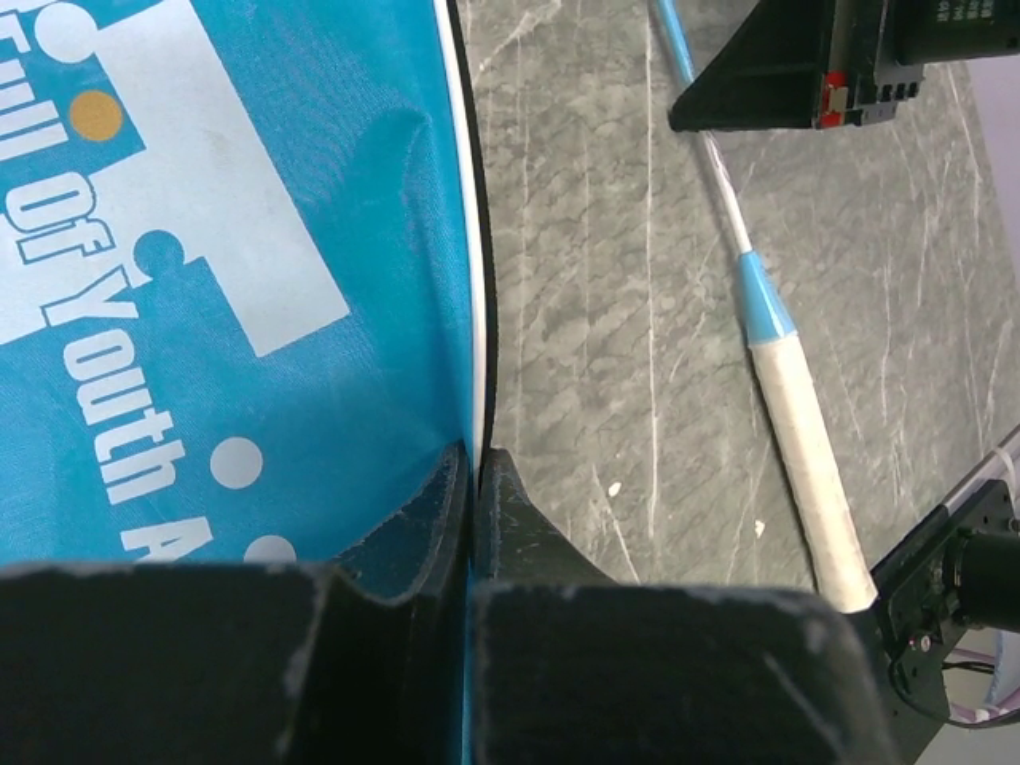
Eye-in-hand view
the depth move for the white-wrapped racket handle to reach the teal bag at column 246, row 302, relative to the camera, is closer
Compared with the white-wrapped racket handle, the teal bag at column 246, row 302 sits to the left in the photo.
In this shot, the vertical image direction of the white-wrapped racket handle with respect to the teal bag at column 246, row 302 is down.
